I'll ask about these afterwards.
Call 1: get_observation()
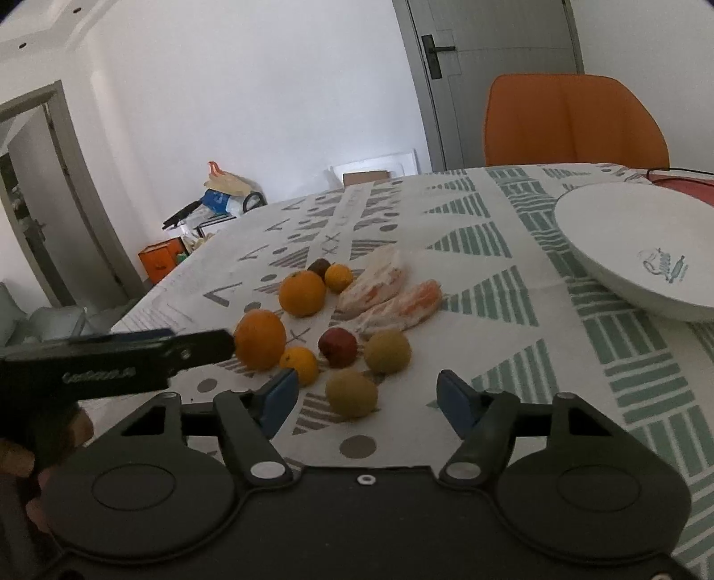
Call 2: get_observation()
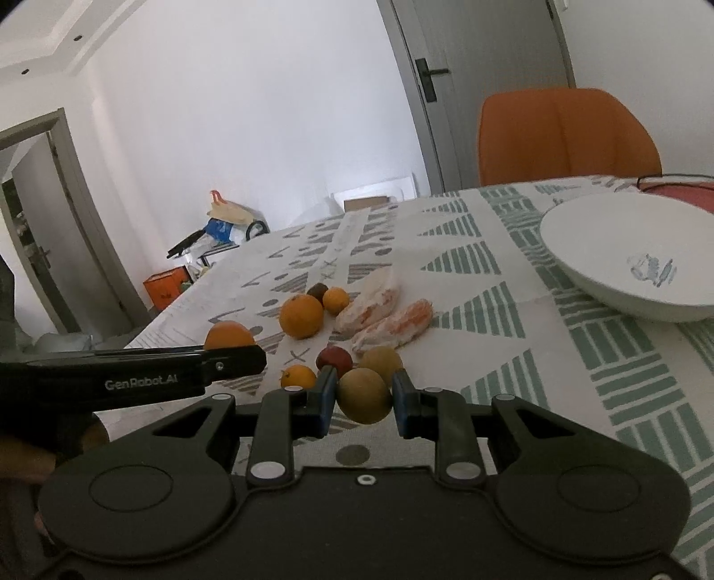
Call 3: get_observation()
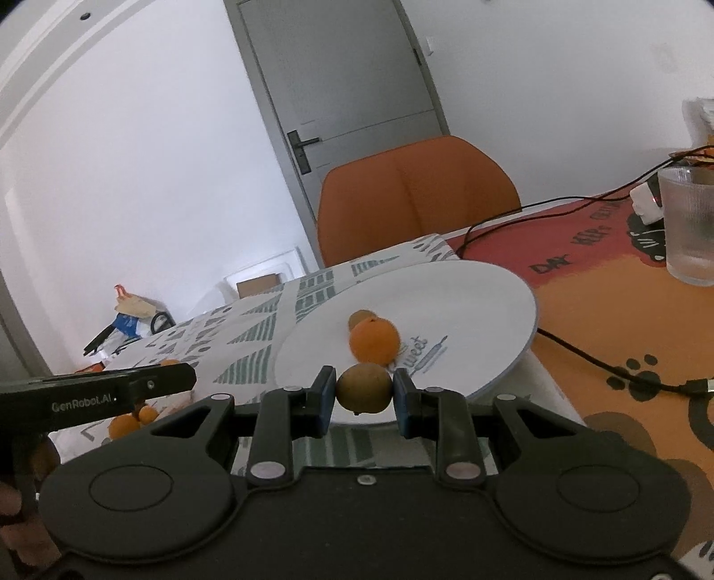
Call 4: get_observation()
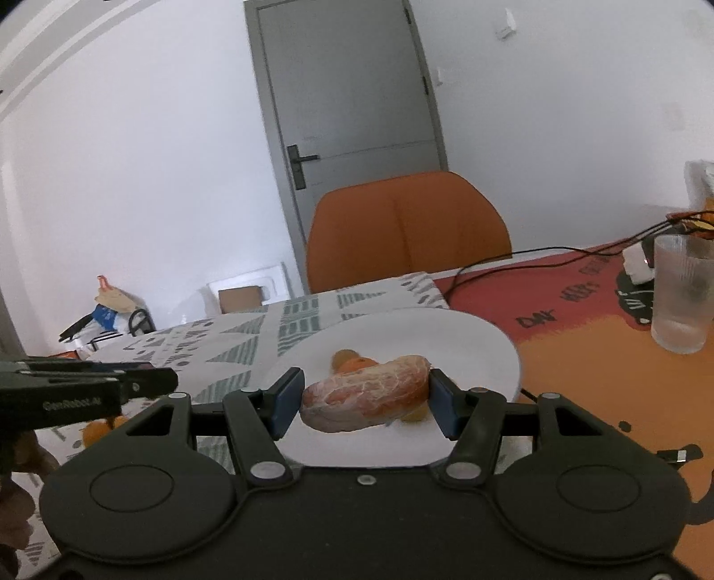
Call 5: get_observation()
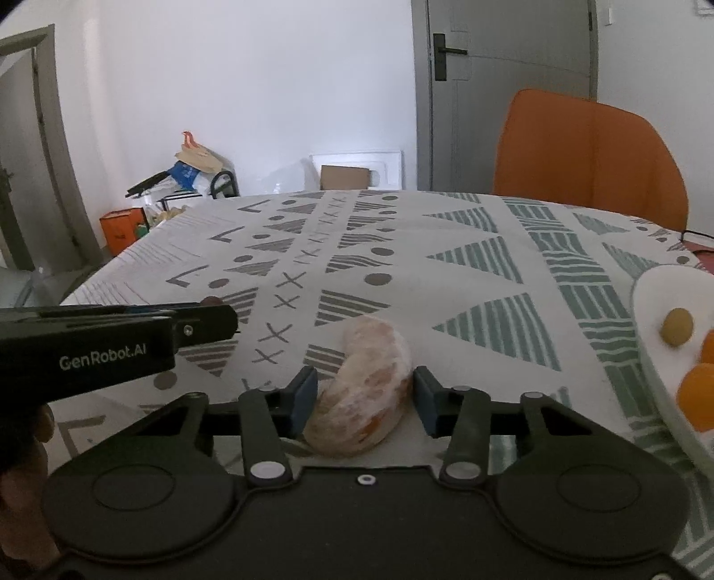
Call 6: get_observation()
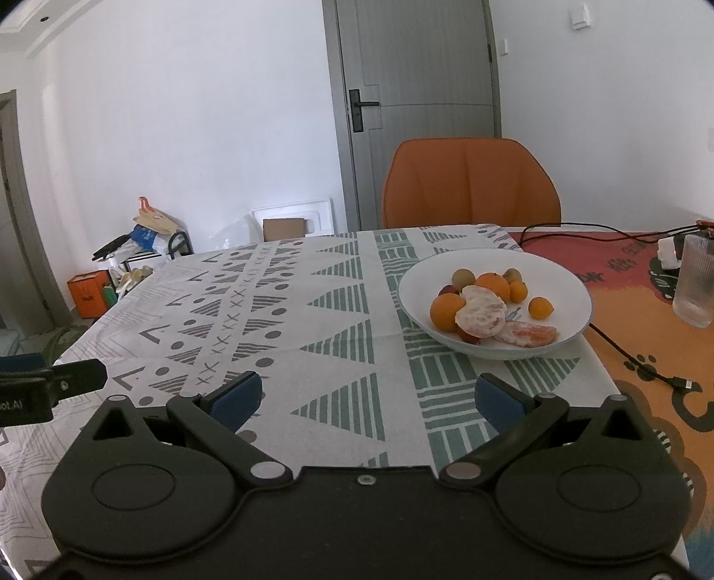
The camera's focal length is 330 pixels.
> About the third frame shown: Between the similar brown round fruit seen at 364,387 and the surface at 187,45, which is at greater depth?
The surface at 187,45
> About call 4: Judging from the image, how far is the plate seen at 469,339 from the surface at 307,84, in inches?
65.5 inches
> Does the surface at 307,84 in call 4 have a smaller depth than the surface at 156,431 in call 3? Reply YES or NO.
NO
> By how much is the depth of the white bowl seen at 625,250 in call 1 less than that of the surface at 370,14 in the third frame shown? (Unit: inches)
42.3 inches
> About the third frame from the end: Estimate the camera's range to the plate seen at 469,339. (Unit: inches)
11.0 inches
